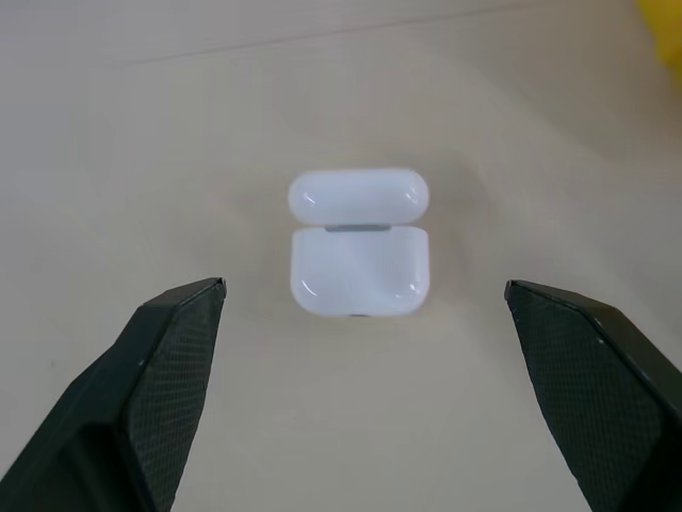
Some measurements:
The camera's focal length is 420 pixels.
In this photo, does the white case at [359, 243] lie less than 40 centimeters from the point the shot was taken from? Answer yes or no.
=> Yes
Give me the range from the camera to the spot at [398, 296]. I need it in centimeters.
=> 16.2 centimeters
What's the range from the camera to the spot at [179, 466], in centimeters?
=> 7.0 centimeters
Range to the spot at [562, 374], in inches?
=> 3.0 inches
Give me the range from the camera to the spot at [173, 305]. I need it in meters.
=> 0.075 meters
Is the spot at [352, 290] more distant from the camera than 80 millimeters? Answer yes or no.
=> Yes
